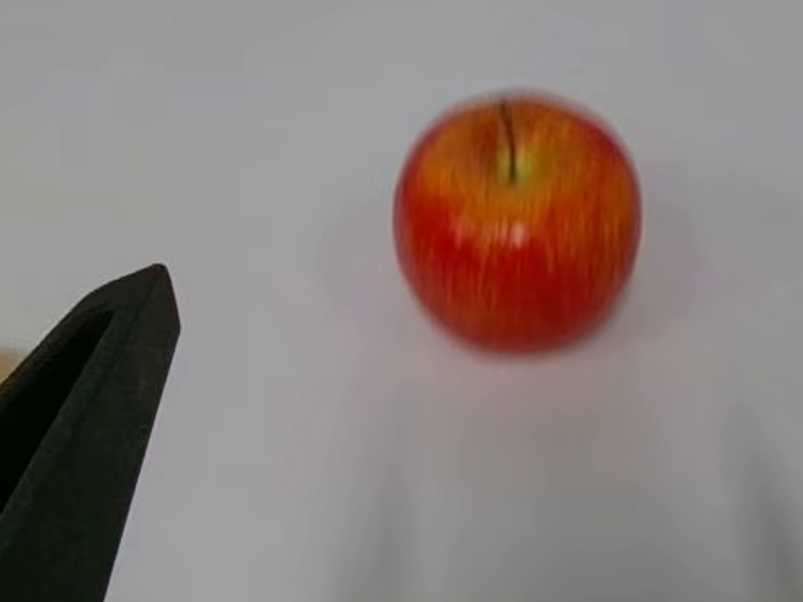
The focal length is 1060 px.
Query: Quick check: width of the apple? I need it in inches.
Result: 3.0 inches
Query: Say the depth of the apple. I need it in inches.
Result: 12.3 inches
